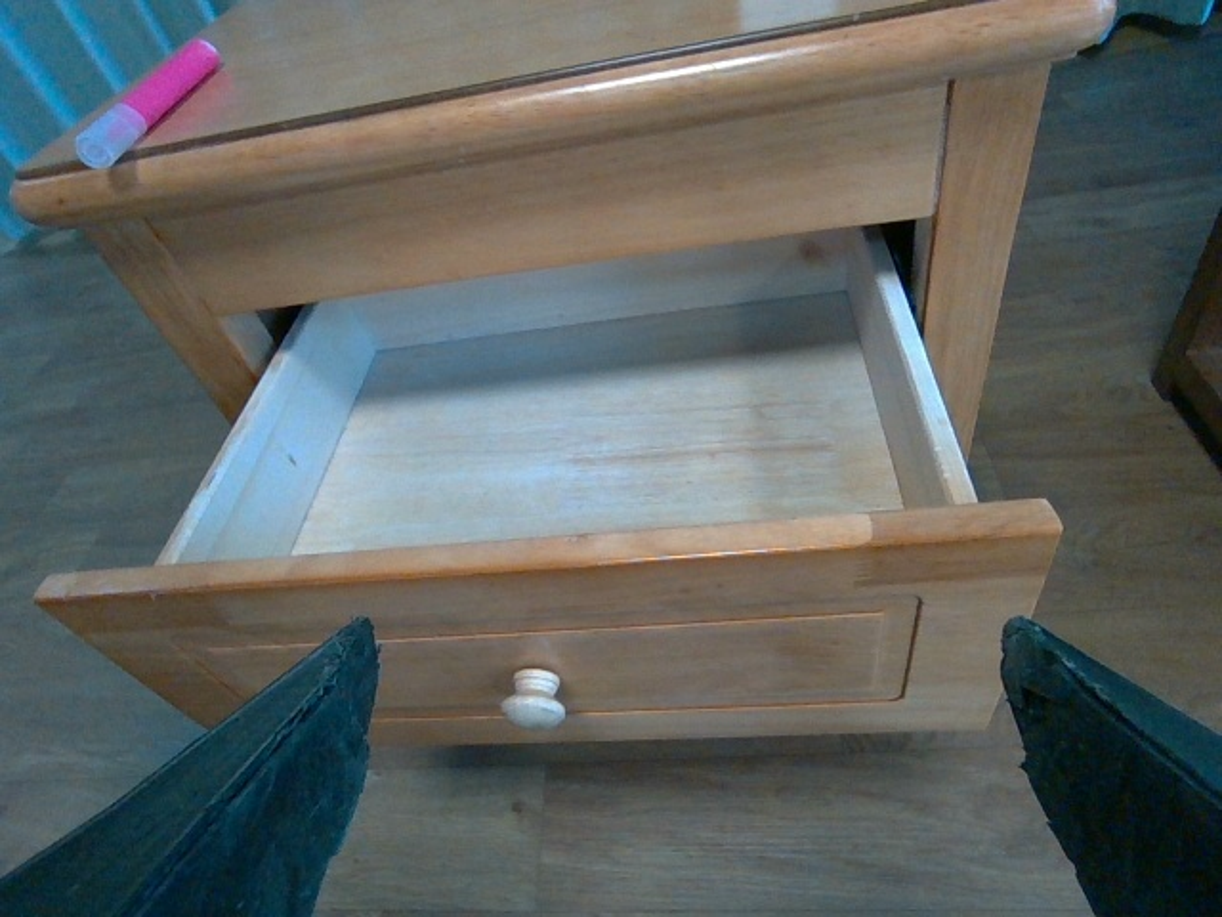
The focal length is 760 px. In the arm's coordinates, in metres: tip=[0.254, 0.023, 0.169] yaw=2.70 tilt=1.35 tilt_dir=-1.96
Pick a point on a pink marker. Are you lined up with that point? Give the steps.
Pink marker: at (149, 102)
Where the gripper would land if lowered straight down: below the image
Gap right in the image ≈ -0.240 m
Gap up in the image ≈ 0.328 m
Image right, in the arm's axes = (cos(yaw), sin(yaw)) = (cos(2.70), sin(2.70)) = (-0.904, 0.427)
Image up, in the arm's axes = (-sin(yaw), cos(yaw)) = (-0.427, -0.904)
Move = gap right * image right + gap up * image up = -0.240 * (-0.904, 0.427) + 0.328 * (-0.427, -0.904) = (0.077, -0.399) m
New position = tip + move = (0.254, 0.023) + (0.077, -0.399) = (0.331, -0.376) m
Distance to move = sqrt(0.077^2 + (-0.399)^2) = 0.406 m
Lined up (within 0.02 m)? 0.406 >= 0.02, so no
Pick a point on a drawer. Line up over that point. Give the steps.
Drawer: at (575, 652)
Where the gripper would land if lowered straight down: below the image
Gap right in the image ≈ -0.058 m
Gap up in the image ≈ 0.106 m
Image right, in the arm's axes = (cos(yaw), sin(yaw)) = (cos(2.70), sin(2.70)) = (-0.904, 0.427)
Image up, in the arm's axes = (-sin(yaw), cos(yaw)) = (-0.427, -0.904)
Move = gap right * image right + gap up * image up = -0.058 * (-0.904, 0.427) + 0.106 * (-0.427, -0.904) = (0.007, -0.121) m
New position = tip + move = (0.254, 0.023) + (0.007, -0.121) = (0.261, -0.098) m
Distance to move = sqrt(0.007^2 + (-0.121)^2) = 0.121 m
Lined up to begin with (within 0.02 m)? 0.121 >= 0.02, so no
